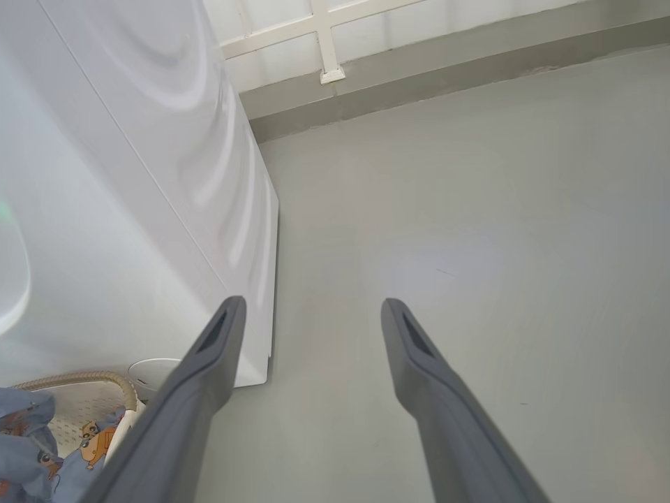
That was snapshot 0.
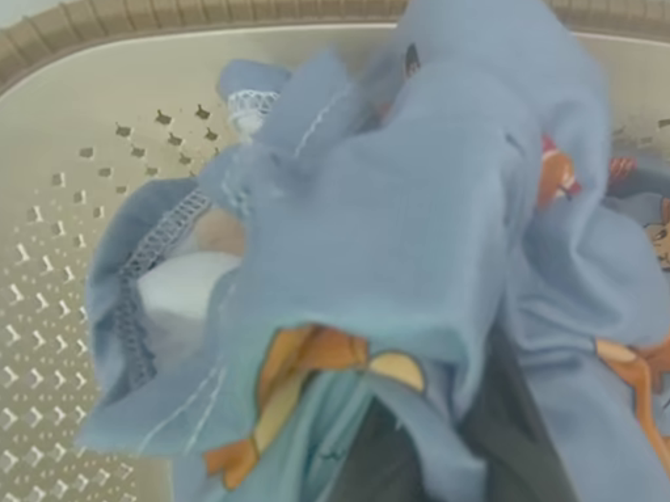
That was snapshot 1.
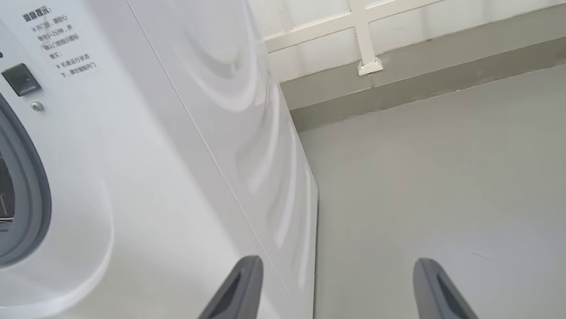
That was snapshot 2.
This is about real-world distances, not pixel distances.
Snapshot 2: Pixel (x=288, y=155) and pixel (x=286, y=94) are 59 centimeters apart.
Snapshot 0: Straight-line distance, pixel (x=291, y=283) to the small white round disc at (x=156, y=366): 26 centimeters.
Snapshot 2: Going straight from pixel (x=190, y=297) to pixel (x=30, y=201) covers 19 centimeters.
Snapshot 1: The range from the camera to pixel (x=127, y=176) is 24 centimeters.
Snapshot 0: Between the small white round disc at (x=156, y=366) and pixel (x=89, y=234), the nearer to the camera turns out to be pixel (x=89, y=234).
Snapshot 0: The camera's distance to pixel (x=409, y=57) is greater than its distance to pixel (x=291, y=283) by 41 centimeters.
